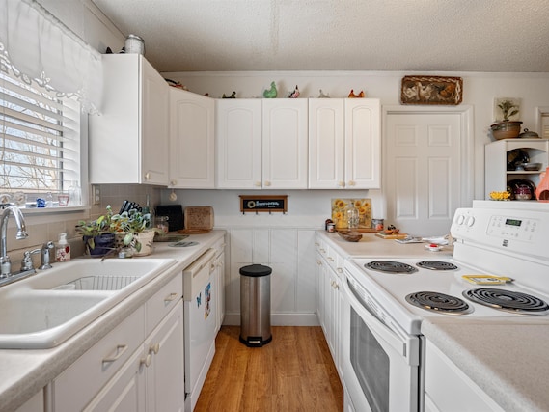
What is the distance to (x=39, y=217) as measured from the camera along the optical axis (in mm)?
1290

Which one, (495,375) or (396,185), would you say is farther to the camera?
(396,185)

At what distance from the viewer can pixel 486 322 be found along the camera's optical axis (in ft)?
2.44

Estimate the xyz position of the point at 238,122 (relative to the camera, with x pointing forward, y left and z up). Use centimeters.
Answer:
(248, 33, 78)

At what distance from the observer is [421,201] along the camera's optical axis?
2.85m

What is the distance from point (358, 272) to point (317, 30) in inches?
72.2

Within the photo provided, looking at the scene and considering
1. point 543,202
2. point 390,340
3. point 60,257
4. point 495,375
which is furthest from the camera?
point 60,257

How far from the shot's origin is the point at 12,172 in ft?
3.99

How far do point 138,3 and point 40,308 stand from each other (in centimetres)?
189

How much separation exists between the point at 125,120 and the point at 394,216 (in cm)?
257

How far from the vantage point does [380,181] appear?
8.50 ft

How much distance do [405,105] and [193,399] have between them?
10.1 ft

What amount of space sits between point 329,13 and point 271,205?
5.40 feet

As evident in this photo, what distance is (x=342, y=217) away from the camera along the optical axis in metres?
2.77

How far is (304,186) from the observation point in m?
2.50

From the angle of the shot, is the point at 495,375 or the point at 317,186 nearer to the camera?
the point at 495,375

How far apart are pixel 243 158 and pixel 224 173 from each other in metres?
0.22

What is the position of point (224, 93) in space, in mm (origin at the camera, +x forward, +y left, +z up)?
(2747, 518, 1159)

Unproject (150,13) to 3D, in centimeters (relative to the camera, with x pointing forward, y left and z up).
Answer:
(186, 87, 134)

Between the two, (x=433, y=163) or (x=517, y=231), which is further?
(x=433, y=163)

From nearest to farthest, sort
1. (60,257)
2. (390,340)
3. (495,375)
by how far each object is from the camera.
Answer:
(495,375) → (390,340) → (60,257)

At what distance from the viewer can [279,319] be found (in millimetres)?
2706

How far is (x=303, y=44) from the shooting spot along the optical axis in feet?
7.39
